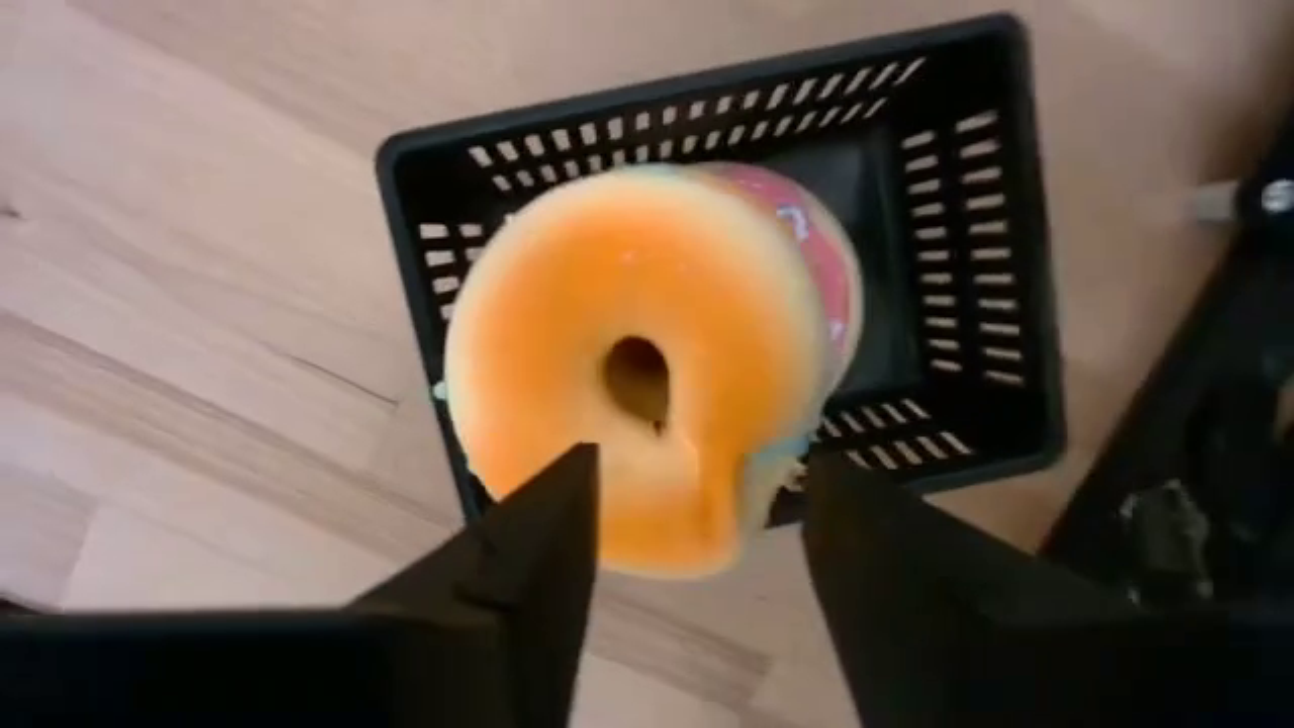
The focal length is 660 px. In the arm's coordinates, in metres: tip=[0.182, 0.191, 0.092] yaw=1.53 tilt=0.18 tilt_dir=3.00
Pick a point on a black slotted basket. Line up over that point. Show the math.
Black slotted basket: pixel (971, 241)
Where the gripper would land: (697, 442)
Error right in the image ≈ 0.081 m
Error up in the image ≈ 0.037 m
Image right, in the arm's axes = (cos(yaw), sin(yaw)) = (cos(1.53), sin(1.53)) = (0.041, 0.999)
Image up, in the arm's axes = (-sin(yaw), cos(yaw)) = (-0.999, 0.041)
Move = error right × image right + error up × image up = 0.081 × (0.041, 0.999) + 0.037 × (-0.999, 0.041) = (-0.034, 0.082) m
Target = tip + move = (0.182, 0.191) + (-0.034, 0.082) = (0.148, 0.273) m
Distance to move = √((-0.034)² + 0.082²) = 0.089 m
Lined up before the move (within 0.02 m)? 0.089 ≥ 0.02, so no
